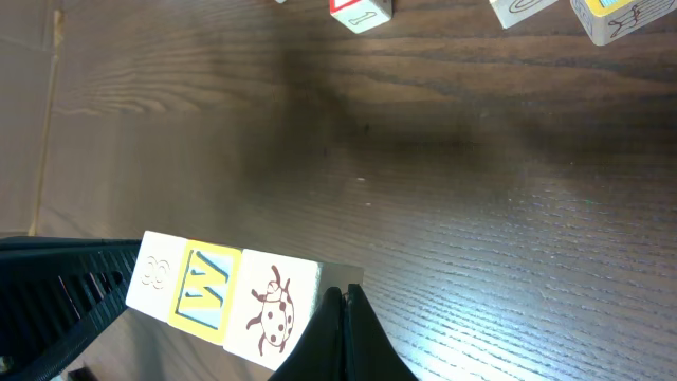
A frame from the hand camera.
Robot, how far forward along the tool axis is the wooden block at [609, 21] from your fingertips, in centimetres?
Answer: about 8.2 cm
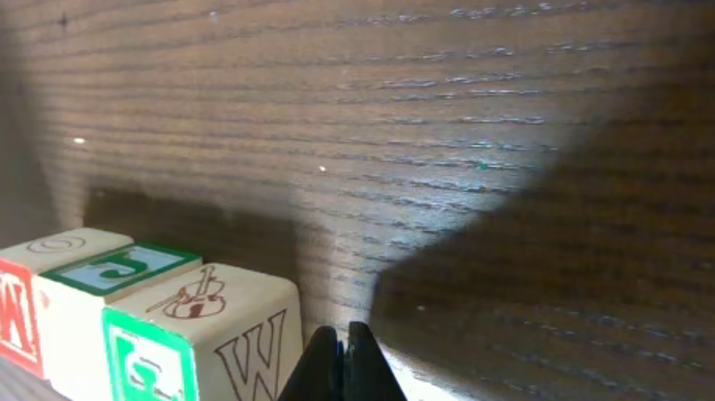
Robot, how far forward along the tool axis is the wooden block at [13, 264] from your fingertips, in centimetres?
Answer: about 3.3 cm
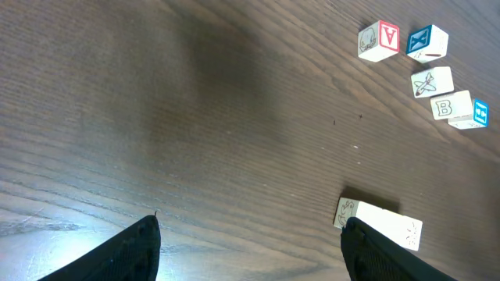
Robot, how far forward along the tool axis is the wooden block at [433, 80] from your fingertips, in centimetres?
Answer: about 22.9 cm
